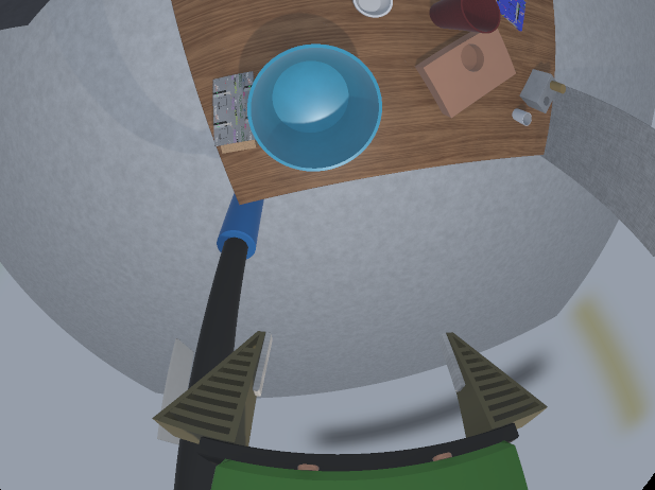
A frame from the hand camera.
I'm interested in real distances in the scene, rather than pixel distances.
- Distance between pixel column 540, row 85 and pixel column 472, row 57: 174 mm
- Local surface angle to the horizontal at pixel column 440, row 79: 0°
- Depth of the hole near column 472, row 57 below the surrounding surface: 22 mm
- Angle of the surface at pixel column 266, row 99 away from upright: 14°
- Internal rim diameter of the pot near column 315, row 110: 159 mm
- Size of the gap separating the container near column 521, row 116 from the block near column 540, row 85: 24 mm
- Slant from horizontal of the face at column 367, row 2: 0°
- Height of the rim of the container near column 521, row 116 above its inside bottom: 31 mm
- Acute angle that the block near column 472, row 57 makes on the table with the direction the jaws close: 42°
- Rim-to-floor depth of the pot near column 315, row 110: 119 mm
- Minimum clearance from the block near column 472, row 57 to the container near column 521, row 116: 90 mm
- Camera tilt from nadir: 42°
